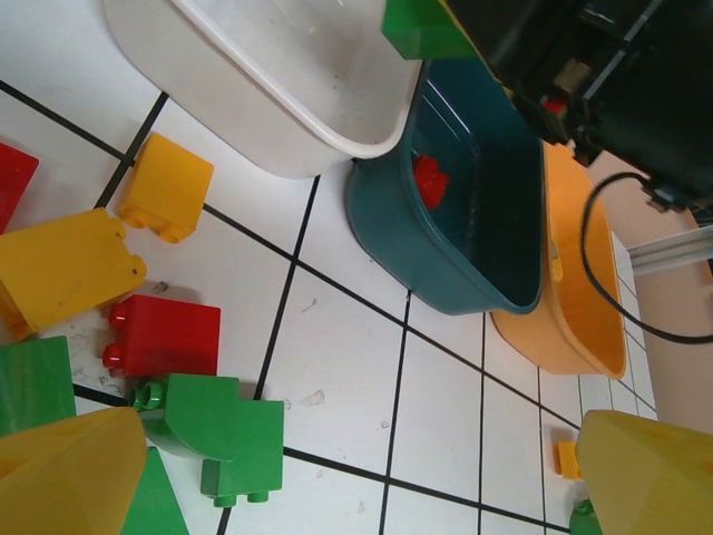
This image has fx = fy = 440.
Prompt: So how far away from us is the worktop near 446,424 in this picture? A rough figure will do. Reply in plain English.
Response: I'd say 31 centimetres.

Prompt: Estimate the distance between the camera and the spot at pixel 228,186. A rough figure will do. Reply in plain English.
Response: It's about 24 centimetres away.

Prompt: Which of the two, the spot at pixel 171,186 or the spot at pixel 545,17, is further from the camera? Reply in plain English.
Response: The spot at pixel 171,186 lies farther out.

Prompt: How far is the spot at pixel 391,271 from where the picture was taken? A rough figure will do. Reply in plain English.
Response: It's about 30 centimetres away.

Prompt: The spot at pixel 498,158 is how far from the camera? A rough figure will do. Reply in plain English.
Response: Somewhere near 44 centimetres.

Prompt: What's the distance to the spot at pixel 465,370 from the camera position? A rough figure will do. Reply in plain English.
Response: 35 centimetres or so.

